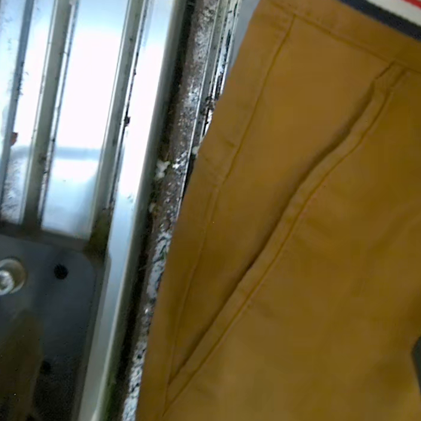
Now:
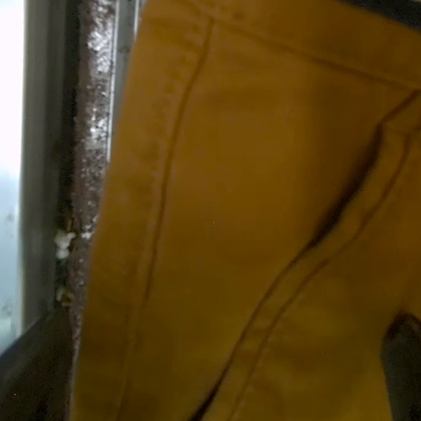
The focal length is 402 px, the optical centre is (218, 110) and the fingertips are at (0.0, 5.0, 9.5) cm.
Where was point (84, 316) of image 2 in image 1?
[184, 197]
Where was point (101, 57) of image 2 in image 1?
[202, 47]
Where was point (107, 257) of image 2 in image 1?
[210, 151]
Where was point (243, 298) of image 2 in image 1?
[290, 177]
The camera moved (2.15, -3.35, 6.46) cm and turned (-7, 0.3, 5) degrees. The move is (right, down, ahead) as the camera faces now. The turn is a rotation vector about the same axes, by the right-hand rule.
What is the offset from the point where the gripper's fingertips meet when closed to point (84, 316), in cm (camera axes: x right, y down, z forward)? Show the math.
In image 1: (184, 197)
Lens distortion: small
Without the rotation = (184, 197) rotated by (7, -0.3, -5) degrees = (188, 149)
Shift in y = 149 - 316 = -167 px
Pixels from centre = 149 - 110 = 39 px
Depth = (focal length * move down - pixels from centre * move ahead) / shift = (402 * (-3.35) - 39 * 6.46) / (-167) = (-1346.7 - 251.94) / (-167) = -1598.64 / (-167) = 9.6 cm
Right of the camera ≈ -3.2 cm
Down from the camera ≈ 4.6 cm
From the fingertips = (right, down, depth) - fingertips = (-3.2, 4.6, 9.6) - (0.0, 5.0, 9.5) = (-3.2, -0.4, 0.1) cm
Between the fingers? maybe
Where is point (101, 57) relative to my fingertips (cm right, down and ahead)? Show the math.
In image 1: (202, 47)
Lens distortion: small
Without the rotation = (202, 47) rotated by (7, -0.3, -5) degrees = (192, -3)
Shift in x = 192 - 101 = 91 px
Pixels from centre = 192 - 218 = -26 px
Depth = (focal length * move right - pixels from centre * move ahead) / shift = (402 * 2.15 - (-26) * 6.46) / 91 = (864.3 - (-167.96)) / 91 = 1032.26 / 91 = 11.3 cm
Right of the camera = (x - centre x) * depth / focal length = (101 - 218) * 11.3 / 402 = -3.3 cm
Down from the camera = (y - centre y) * depth / focal length = (57 - 110) * 11.3 / 402 = -1.5 cm
From the fingertips = (right, down, depth) - fingertips = (-3.3, -1.5, 11.3) - (0.0, 5.0, 9.5) = (-3.3, -6.5, 1.8) cm
Between the fingers? no
